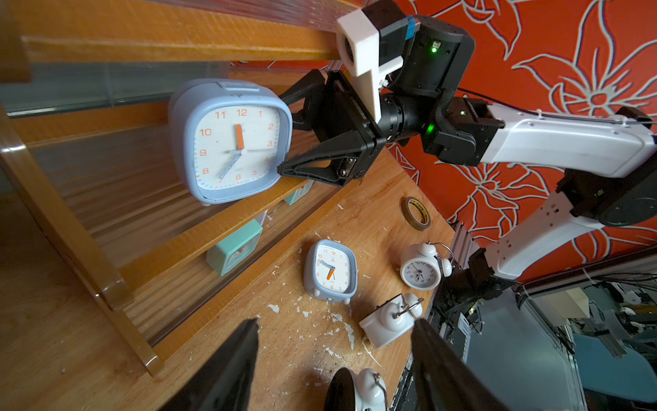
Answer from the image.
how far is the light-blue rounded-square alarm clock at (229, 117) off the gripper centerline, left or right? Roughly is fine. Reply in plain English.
The left/right gap between the gripper fingers and the light-blue rounded-square alarm clock at (229, 117) measures 8 centimeters left.
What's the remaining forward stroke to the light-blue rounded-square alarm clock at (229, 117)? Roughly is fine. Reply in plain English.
The fingertips would draw even with the light-blue rounded-square alarm clock at (229, 117) after a forward move of 12 centimeters.
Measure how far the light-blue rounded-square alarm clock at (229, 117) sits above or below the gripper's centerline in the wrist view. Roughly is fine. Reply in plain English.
In the eye-in-hand camera, the up/down gap between the gripper's aim and the light-blue rounded-square alarm clock at (229, 117) is 6 centimeters up.
